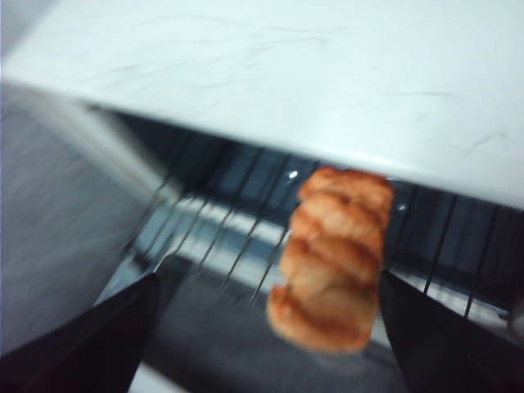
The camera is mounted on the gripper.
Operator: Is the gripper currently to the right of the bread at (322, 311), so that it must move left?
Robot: no
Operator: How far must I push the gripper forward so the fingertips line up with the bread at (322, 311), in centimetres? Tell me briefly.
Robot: The approach-axis offset between the TCP and the bread at (322, 311) is 4.5 cm.
